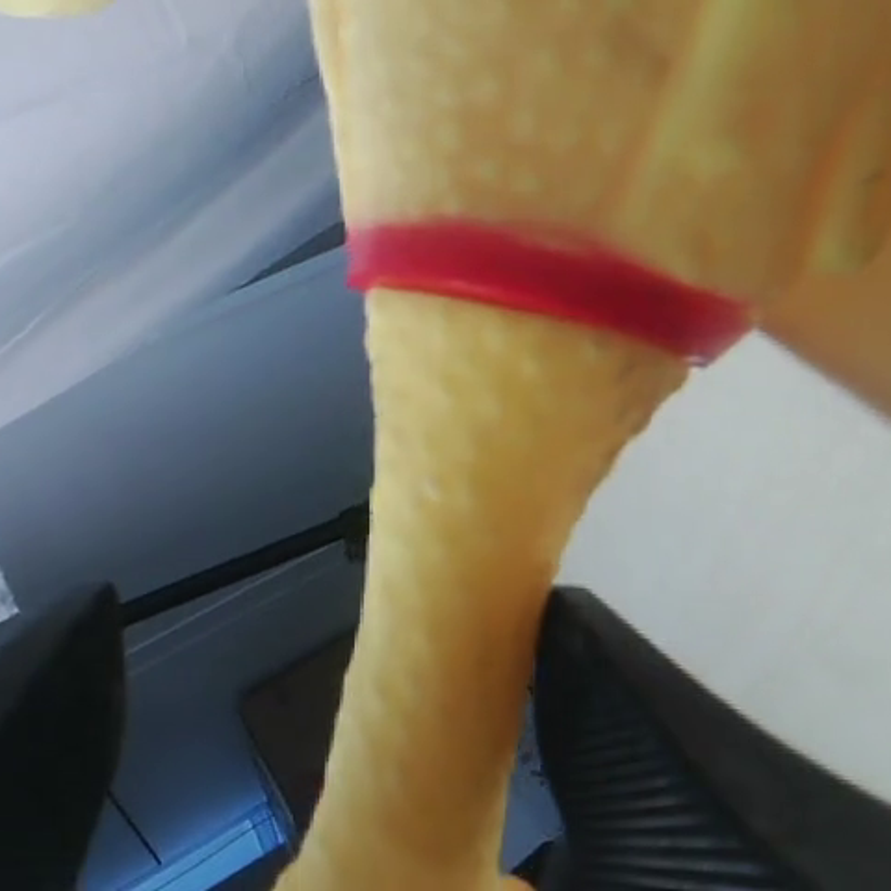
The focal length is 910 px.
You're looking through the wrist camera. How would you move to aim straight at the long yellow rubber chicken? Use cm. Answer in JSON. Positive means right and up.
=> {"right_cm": 3.9, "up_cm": 6.3}
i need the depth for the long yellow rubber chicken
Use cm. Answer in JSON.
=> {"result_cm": 9.5}
